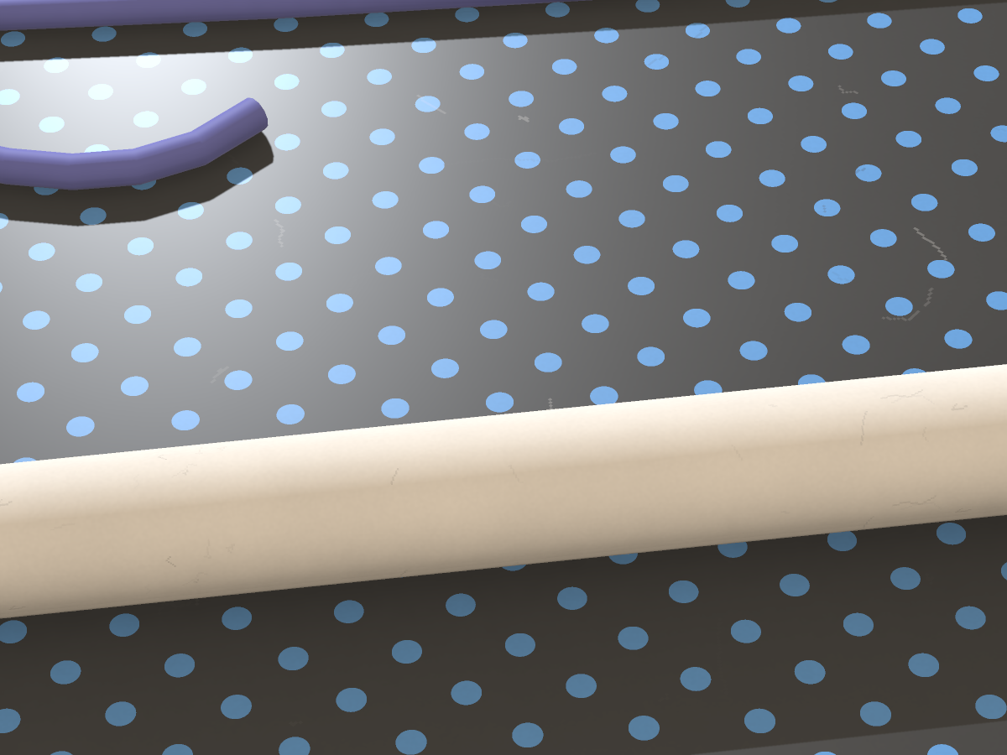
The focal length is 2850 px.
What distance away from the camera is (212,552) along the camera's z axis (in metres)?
0.450

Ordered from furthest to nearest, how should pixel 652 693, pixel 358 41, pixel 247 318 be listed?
pixel 358 41, pixel 247 318, pixel 652 693

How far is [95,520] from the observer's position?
449 millimetres

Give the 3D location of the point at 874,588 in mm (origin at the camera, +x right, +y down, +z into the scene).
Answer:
(61, 34, 466)

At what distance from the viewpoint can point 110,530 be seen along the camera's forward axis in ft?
1.472

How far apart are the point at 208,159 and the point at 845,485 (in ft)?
0.494

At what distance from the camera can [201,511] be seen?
45.0cm

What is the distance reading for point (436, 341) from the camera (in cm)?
50.9

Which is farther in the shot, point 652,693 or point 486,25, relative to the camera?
point 486,25

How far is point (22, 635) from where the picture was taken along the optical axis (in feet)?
1.519

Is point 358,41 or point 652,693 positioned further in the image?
point 358,41

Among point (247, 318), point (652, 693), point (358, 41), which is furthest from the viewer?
point (358, 41)

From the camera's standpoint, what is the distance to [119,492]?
0.450 m

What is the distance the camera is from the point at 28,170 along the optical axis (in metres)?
0.536

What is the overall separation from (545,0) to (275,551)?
0.166 m

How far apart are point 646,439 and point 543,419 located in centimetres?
1.7

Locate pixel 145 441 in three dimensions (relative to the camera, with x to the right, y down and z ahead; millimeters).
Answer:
(-62, 11, 493)

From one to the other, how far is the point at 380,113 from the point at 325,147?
1.4 centimetres

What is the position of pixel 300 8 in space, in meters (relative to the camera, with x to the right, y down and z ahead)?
(-0.041, -0.074, 0.571)

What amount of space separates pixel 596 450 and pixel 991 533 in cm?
7.0

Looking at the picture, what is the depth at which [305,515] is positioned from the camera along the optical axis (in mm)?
451
